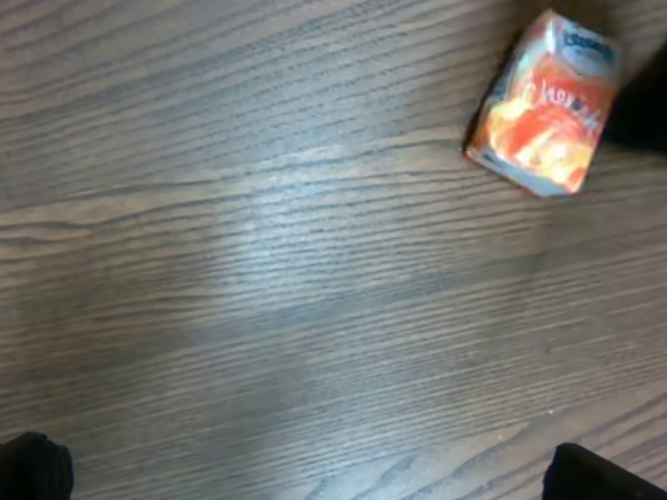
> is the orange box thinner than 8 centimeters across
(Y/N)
Y
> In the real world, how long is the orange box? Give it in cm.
~7.8 centimeters
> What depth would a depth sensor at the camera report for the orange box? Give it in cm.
~24.0 centimeters
